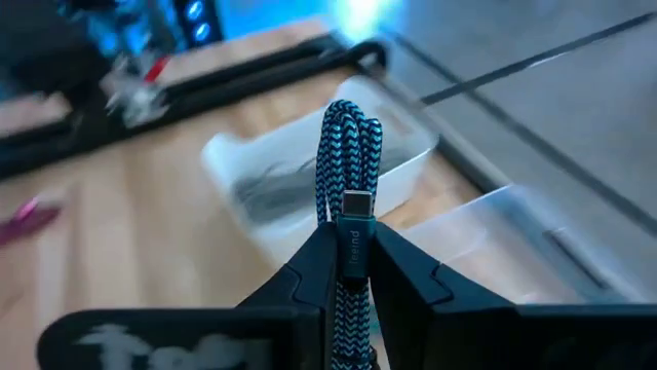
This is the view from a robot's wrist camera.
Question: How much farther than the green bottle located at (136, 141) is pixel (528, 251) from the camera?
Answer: not visible

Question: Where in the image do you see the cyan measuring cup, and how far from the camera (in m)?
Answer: not in view

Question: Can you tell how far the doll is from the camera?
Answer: not found

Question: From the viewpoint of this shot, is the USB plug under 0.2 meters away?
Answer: yes

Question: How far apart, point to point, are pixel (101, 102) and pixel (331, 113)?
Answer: 0.44 meters

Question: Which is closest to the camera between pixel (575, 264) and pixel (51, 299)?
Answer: pixel (575, 264)

